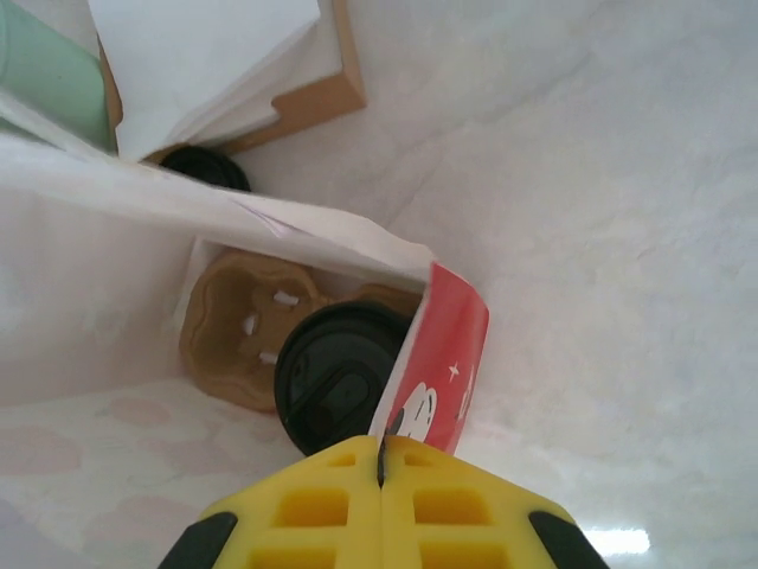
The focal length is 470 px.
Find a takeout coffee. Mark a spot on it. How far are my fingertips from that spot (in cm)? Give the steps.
Where the fingertips would meet: at (380, 461), depth ≈ 9.3 cm
Takeout coffee: at (338, 377), depth ≈ 22.7 cm
Ahead = object depth - fingertip depth = 22.7 - 9.3 = 13.4 cm
Right of the fingertips ≈ -1.9 cm
Down from the fingertips ≈ 0.9 cm
Distance = sqrt(ahead^2 + right^2 + down^2) = sqrt(13.4^2 + (-1.9)^2 + 0.9^2) = 13.6 cm
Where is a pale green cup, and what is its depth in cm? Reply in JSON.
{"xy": [42, 71], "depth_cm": 33.7}
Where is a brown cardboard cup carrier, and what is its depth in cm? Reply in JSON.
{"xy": [237, 319], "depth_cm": 33.5}
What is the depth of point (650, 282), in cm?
31.3
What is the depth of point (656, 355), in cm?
30.8
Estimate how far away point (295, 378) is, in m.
0.236
